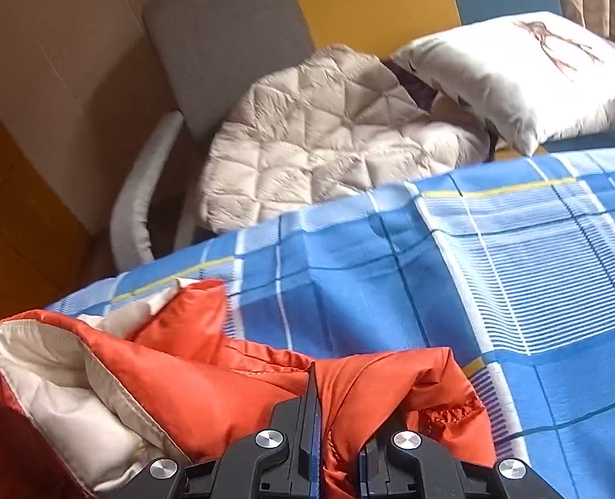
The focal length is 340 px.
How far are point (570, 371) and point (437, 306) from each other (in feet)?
0.318

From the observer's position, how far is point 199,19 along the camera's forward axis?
24.71 inches

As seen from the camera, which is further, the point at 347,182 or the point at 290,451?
the point at 347,182

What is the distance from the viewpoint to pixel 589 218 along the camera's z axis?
0.666 feet

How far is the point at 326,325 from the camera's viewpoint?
0.227 metres

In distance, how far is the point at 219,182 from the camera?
0.562m

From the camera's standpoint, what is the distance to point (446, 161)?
420 mm

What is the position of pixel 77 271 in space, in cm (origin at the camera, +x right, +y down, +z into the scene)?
(-110.3, 6.8, 134.7)

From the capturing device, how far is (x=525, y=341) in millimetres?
164

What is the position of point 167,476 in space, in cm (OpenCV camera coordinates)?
(-3.3, 4.9, 5.8)

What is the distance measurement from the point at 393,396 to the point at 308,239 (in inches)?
8.12

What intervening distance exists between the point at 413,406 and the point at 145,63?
122.2 centimetres

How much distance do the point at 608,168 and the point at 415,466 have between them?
1.137 feet

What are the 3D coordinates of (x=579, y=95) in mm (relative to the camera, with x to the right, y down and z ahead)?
(396, -253, 351)

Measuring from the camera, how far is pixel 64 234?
4.318ft

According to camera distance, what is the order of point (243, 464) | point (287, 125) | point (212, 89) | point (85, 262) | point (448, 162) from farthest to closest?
1. point (85, 262)
2. point (212, 89)
3. point (287, 125)
4. point (448, 162)
5. point (243, 464)

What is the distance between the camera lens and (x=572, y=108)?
35.0 centimetres

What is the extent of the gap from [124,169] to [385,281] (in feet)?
4.267

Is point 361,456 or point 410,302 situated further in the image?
point 410,302

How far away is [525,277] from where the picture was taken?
19.2 cm

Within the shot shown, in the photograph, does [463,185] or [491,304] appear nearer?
[491,304]

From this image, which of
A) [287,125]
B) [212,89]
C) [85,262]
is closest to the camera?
[287,125]

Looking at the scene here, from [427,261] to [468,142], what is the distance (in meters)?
0.308
